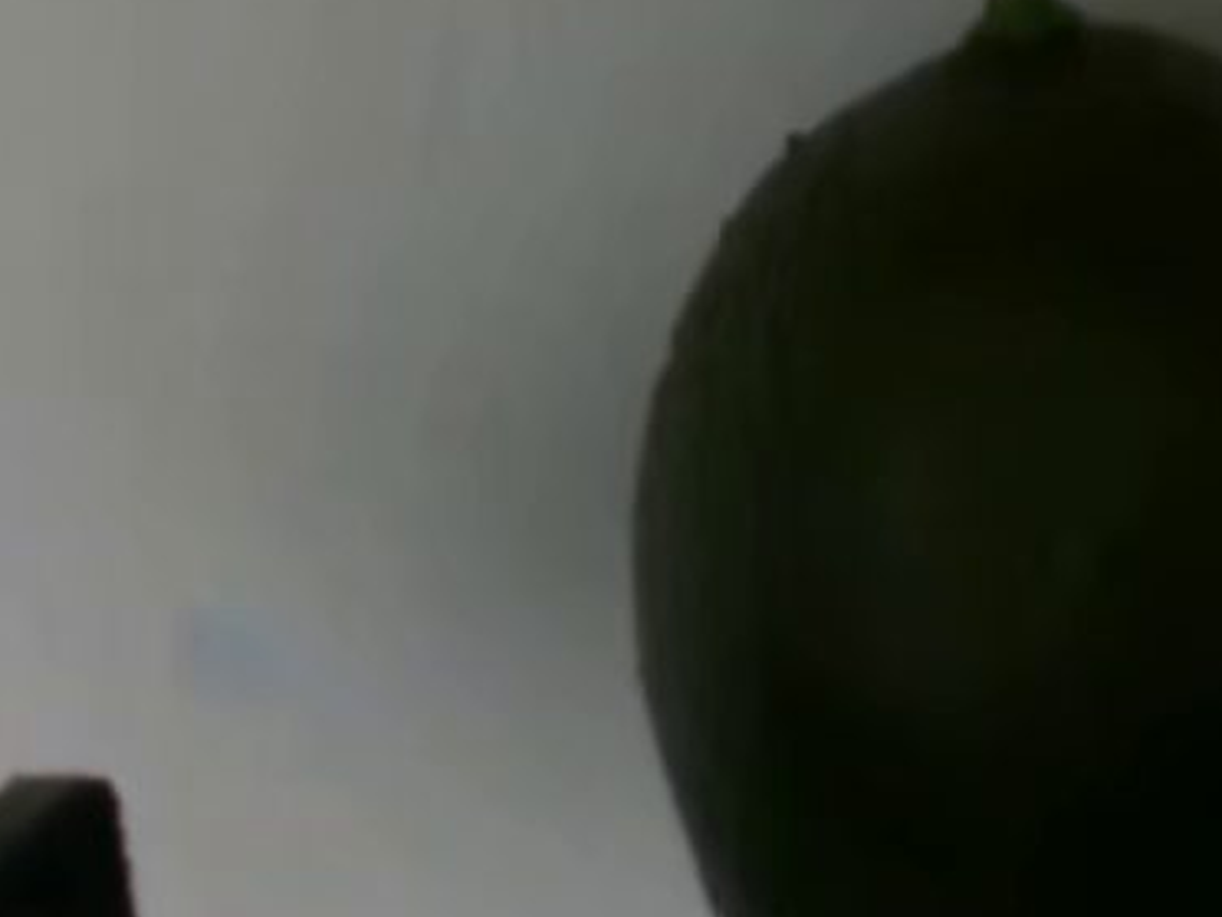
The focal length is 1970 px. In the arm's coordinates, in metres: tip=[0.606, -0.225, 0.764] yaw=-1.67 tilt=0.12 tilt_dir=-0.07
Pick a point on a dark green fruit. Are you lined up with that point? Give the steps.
Dark green fruit: at (1154, 580)
Going straight down, the gripper lands at: (868, 512)
Gap right in the picture ~ 0.013 m
Gap up in the picture ~ 0.023 m (measured in the arm's xy plane; from this camera angle, the point appears below the landing spot)
Picture right, in the arm's axes = (cos(yaw), sin(yaw)) = (cos(-1.67), sin(-1.67)) = (-0.099, -0.995)
Picture up, in the arm's axes = (-sin(yaw), cos(yaw)) = (0.995, -0.099)
Move = gap right * picture right + gap up * picture up = 0.013 * (-0.099, -0.995) + 0.023 * (0.995, -0.099) = (0.022, -0.015) m
Target = tip + move = (0.606, -0.225) + (0.022, -0.015) = (0.628, -0.240) m
Length of the move = sqrt(0.022**2 + (-0.015)**2) = 0.027 m
Lined up (within 0.02 m)? 0.027 >= 0.02, so no
